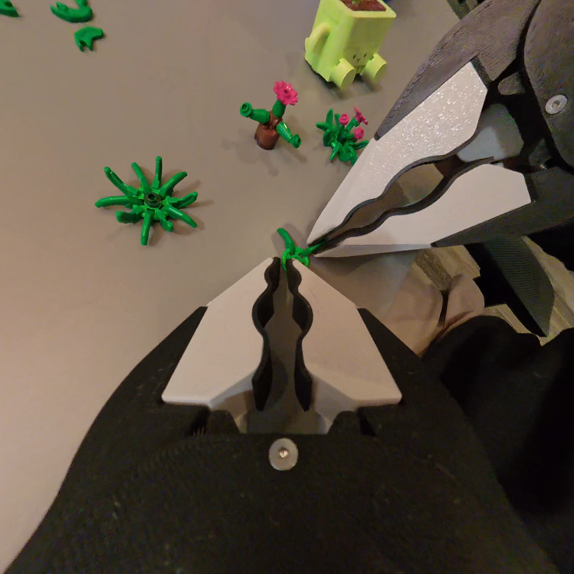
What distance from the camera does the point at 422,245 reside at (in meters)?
0.13

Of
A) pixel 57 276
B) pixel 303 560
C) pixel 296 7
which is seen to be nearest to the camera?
pixel 303 560

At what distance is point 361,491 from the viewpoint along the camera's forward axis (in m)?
0.04

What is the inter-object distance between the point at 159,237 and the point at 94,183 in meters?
0.04

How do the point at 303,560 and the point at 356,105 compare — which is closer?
the point at 303,560

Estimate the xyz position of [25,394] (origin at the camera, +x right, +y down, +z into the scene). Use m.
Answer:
(-0.102, 0.042, 0.096)

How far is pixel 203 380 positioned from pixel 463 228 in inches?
5.12

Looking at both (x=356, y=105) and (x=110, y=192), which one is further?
(x=356, y=105)

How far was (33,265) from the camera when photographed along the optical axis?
106 mm

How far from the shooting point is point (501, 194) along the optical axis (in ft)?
0.35

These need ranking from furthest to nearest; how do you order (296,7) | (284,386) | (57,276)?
1. (296,7)
2. (284,386)
3. (57,276)

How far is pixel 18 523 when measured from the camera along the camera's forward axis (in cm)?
8.8

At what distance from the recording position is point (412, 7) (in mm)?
323

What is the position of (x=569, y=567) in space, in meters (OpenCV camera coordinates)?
(0.119, 0.118, 0.103)

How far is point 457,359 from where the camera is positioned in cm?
20.6

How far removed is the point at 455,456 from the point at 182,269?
0.13 meters

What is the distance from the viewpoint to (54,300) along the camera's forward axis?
106mm

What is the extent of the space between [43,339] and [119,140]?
0.345 ft

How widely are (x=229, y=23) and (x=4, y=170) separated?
0.18 meters

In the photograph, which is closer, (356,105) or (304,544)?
(304,544)

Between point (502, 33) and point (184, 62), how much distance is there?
17.0cm

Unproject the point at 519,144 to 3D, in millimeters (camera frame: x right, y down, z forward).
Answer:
(108, -66, 113)

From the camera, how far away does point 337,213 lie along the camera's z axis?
13.4 centimetres
